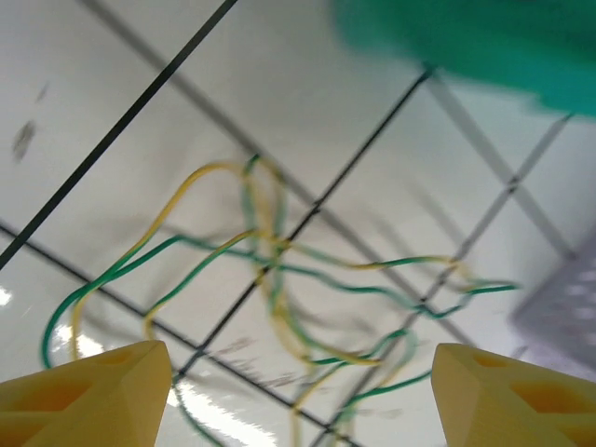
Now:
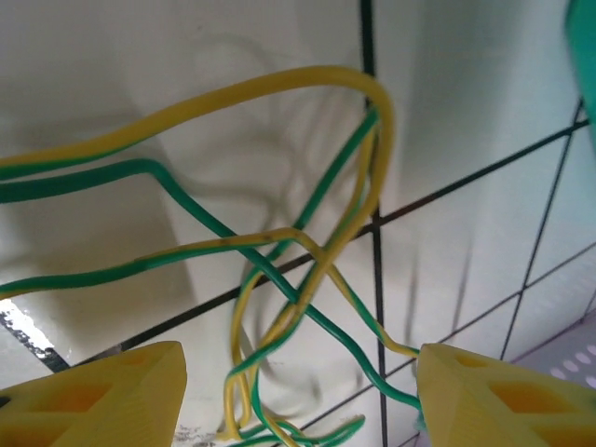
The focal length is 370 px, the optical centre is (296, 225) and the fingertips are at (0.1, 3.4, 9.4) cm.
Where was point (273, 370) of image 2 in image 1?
[317, 320]
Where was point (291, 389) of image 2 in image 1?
[343, 330]
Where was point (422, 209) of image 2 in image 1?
[343, 183]
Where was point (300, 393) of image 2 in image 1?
[352, 331]
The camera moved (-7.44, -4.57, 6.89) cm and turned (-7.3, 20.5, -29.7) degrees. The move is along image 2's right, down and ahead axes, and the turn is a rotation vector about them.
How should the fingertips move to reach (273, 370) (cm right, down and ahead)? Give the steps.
Match in image 1: (317, 320)
Lens distortion: small
Without the rotation = (317, 320) rotated by (7.3, -20.5, 29.7) degrees = (147, 240)
Parallax in y = 240 − 370 = -130 px
Pixels from centre = 240 − 225 = 15 px
Depth = (focal length × move down − pixels from centre × move ahead) / parallax = (370 × (-4.57) − 15 × 6.89) / (-130) = (-1690.9 − 103.35) / (-130) = -1794.25 / (-130) = 13.8 cm
Right of the camera = (x − centre x) × depth / focal length = (273 − 296) × 13.8 / 370 = -0.9 cm
Down from the camera = (y − centre y) × depth / focal length = (370 − 225) × 13.8 / 370 = 5.4 cm
From the fingertips = (right, down, depth) − fingertips = (-0.9, 5.4, 13.8) − (0.1, 3.4, 9.4) = (-1.0, 2.0, 4.4) cm
Between the fingers? no
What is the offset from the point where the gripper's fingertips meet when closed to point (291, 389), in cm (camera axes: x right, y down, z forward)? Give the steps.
Match in image 1: (343, 330)
Lens distortion: small
Without the rotation = (343, 330) rotated by (7.3, -20.5, 29.7) degrees = (167, 261)
Parallax in y = 261 − 389 = -128 px
Pixels from centre = 261 − 225 = 36 px
Depth = (focal length × move down − pixels from centre × move ahead) / parallax = (370 × (-4.57) − 36 × 6.89) / (-128) = (-1690.9 − 248.04) / (-128) = -1938.94 / (-128) = 15.1 cm
Right of the camera = (x − centre x) × depth / focal length = (291 − 296) × 15.1 / 370 = -0.2 cm
Down from the camera = (y − centre y) × depth / focal length = (389 − 225) × 15.1 / 370 = 6.7 cm
From the fingertips = (right, down, depth) − fingertips = (-0.2, 6.7, 15.1) − (0.1, 3.4, 9.4) = (-0.3, 3.3, 5.7) cm
Between the fingers? no
